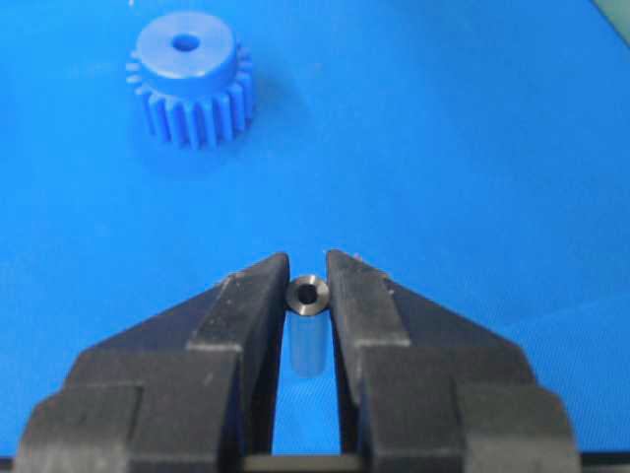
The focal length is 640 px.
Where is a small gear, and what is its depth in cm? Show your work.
Pixel: (189, 69)
Edges: (129, 84), (252, 76)
Size in the image = sqrt((252 - 129)^2 + (84 - 76)^2) = 123 px
Actual size: about 6.1 cm
Distance = focal length * actual size / size in the image = 640 * 6.1 / 123 = 31.7 cm
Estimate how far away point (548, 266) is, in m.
0.29
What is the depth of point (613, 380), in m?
0.26
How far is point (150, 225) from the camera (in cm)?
30.2
